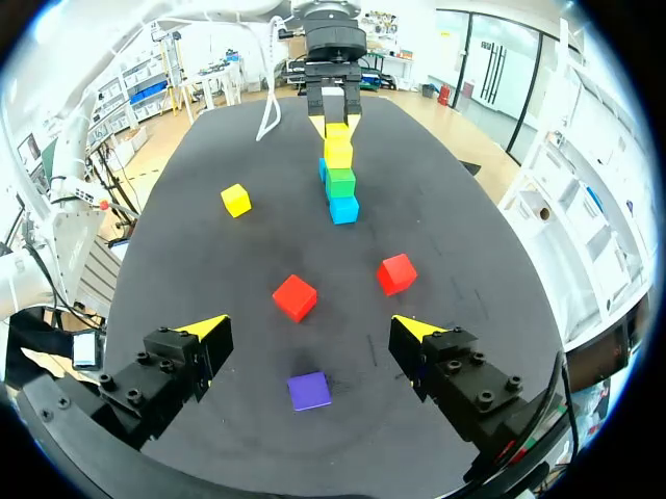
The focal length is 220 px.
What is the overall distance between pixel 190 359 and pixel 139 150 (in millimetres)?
3457

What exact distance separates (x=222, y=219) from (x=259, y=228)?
0.203ft

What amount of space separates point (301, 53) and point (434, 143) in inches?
143.84

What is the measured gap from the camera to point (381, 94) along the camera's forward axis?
3.121 metres

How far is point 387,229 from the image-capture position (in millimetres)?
288

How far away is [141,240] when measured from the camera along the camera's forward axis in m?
0.268

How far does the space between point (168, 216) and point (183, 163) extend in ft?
0.546

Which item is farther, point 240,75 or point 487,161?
point 240,75

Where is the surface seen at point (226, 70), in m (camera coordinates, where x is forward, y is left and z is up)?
(1.551, 0.922, 1.723)

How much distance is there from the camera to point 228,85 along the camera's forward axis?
1780mm

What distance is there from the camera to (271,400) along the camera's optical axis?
16.3 centimetres

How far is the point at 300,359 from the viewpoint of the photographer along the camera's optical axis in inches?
7.47

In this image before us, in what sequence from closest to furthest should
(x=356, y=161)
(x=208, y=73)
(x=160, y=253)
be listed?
(x=160, y=253) → (x=356, y=161) → (x=208, y=73)

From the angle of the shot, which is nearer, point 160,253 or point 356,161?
point 160,253

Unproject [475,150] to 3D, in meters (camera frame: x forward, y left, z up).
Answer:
(2.085, -1.981, 1.164)

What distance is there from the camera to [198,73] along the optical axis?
169.4 cm

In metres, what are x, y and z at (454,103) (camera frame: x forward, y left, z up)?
(3.034, -2.641, 2.703)

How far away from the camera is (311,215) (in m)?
0.300

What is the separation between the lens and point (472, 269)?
0.818ft

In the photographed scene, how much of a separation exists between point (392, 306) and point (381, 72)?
4.620m

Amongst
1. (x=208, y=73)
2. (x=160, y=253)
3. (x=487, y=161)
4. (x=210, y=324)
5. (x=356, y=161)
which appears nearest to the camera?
(x=210, y=324)

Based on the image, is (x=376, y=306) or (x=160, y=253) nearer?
(x=376, y=306)

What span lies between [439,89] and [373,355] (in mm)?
5272
